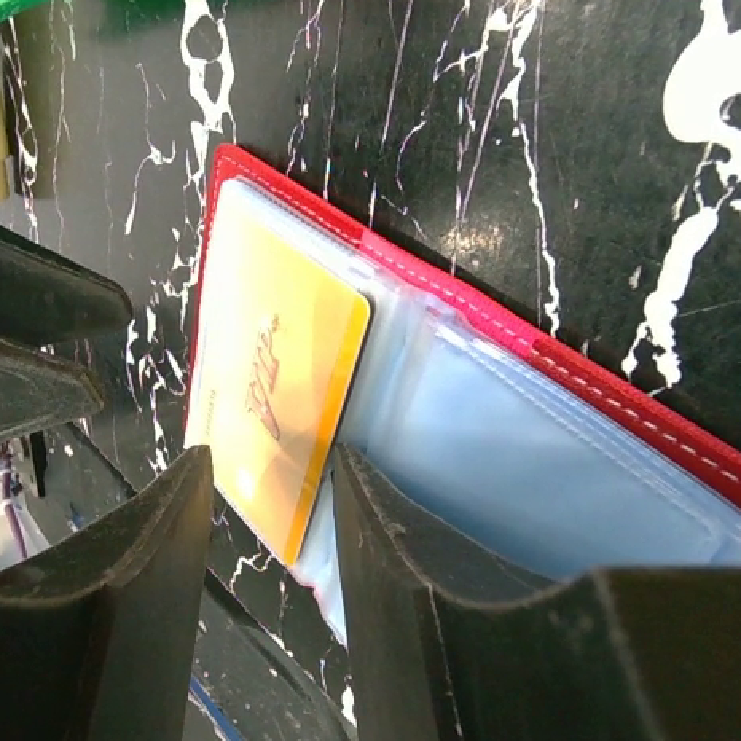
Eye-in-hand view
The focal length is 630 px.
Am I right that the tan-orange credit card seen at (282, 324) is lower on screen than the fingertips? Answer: No.
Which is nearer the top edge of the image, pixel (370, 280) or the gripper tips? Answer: Pixel (370, 280).
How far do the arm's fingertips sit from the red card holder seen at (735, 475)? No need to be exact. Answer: 0.09 metres.
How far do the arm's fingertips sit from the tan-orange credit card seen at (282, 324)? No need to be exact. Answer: 0.03 metres.
